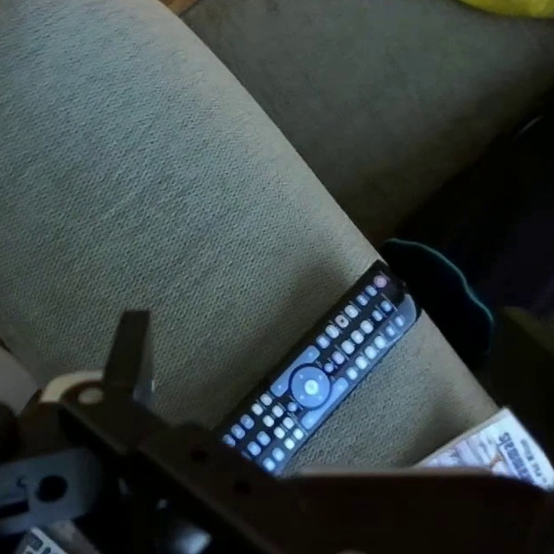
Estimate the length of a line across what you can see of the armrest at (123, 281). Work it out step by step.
Actual size ≈ 26.8 cm
Endpoints: (23, 363), (291, 146)
Size in the image = √((291 − 23)² + (363 − 146)²) = 345 px
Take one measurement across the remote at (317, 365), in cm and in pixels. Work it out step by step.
Actual size ≈ 4.7 cm
Endpoints: (294, 344), (347, 394)
Size in the image = √((347 − 294)² + (394 − 344)²) = 73 px
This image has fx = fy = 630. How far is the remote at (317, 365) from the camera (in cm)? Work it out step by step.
Distance = focal length × actual size ÷ size in the image = 630 × 4.7 ÷ 73 = 40.6 cm
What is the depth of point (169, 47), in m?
0.48
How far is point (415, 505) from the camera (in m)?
0.09
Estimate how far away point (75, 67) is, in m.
0.44
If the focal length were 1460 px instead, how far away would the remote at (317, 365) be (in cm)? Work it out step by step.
Distance = focal length × actual size ÷ size in the image = 1460 × 4.7 ÷ 73 = 94.0 cm
